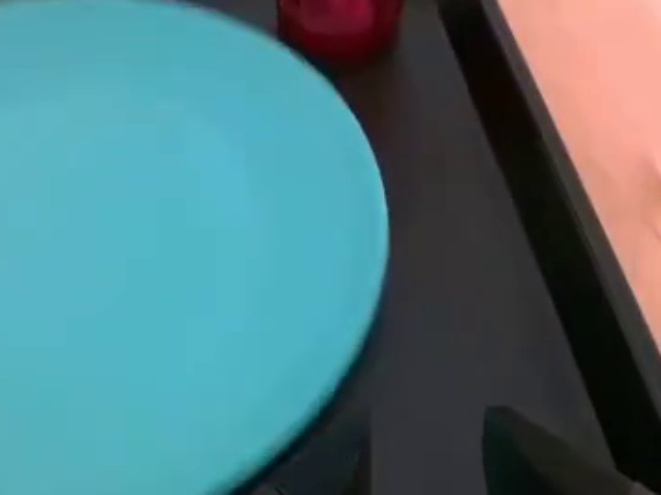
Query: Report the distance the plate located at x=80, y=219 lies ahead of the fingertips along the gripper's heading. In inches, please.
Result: Around 5.5 in.
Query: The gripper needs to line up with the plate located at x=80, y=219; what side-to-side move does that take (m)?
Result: Left 0.123 m.
